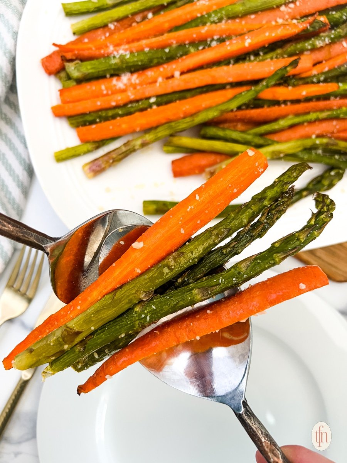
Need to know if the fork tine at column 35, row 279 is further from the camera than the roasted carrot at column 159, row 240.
yes

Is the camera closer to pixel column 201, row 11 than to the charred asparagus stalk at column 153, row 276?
no

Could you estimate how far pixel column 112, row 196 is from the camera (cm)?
46.2 centimeters

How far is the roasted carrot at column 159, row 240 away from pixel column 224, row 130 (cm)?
15.7 centimeters

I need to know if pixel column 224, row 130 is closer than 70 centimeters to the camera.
yes

